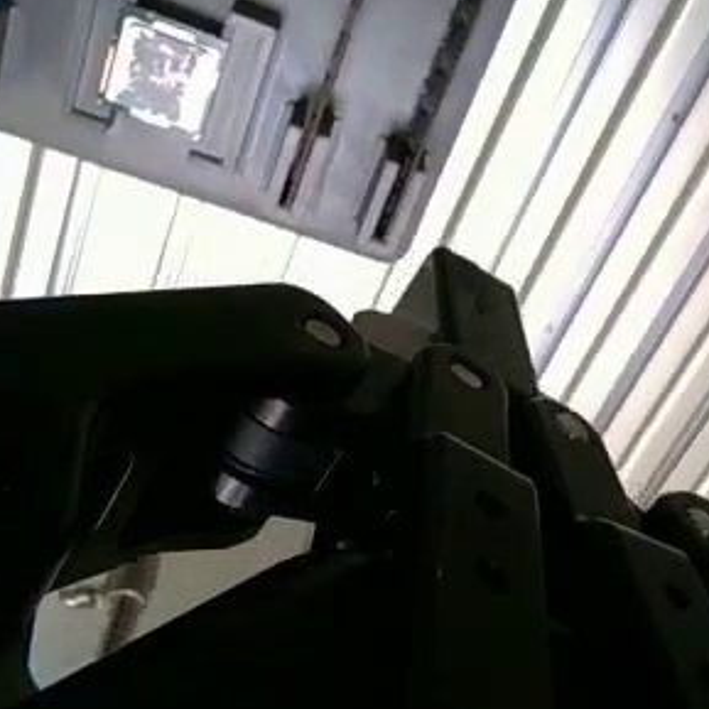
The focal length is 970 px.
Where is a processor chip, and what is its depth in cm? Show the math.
Location: (163, 65)
Edge pixels: (110, 55), (215, 90)
Span in pixels = √((215 - 110)² + (90 - 55)²) = 111 px
True span ≈ 3.7 cm
Distance = focal length × true span / span in pixels = 970 × 3.7 / 111 = 32.3 cm
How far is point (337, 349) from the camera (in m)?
0.111
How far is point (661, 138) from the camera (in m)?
0.364
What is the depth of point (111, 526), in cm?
9.7
